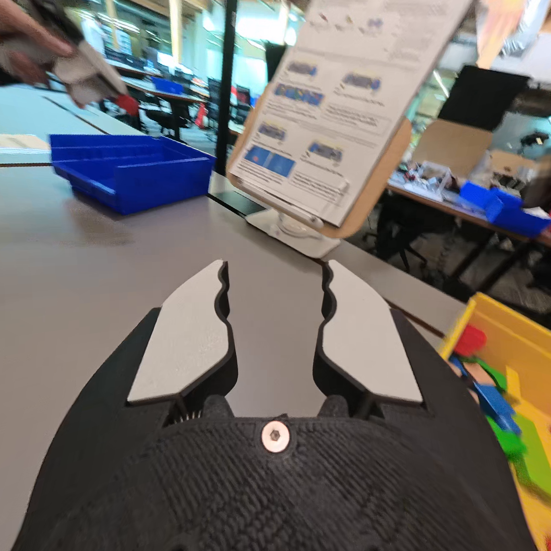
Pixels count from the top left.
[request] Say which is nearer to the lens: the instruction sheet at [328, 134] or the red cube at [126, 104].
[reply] The red cube.
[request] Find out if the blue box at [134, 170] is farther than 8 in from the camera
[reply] Yes.
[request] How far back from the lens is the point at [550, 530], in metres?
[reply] Roughly 0.222 m.
